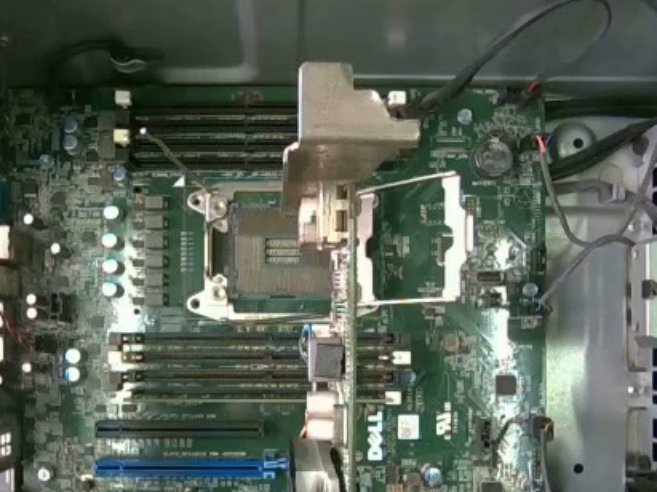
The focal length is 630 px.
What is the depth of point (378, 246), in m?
0.336
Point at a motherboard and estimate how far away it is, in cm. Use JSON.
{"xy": [191, 334], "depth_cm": 33.7}
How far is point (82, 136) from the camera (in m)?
0.343
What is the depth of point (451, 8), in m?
0.267
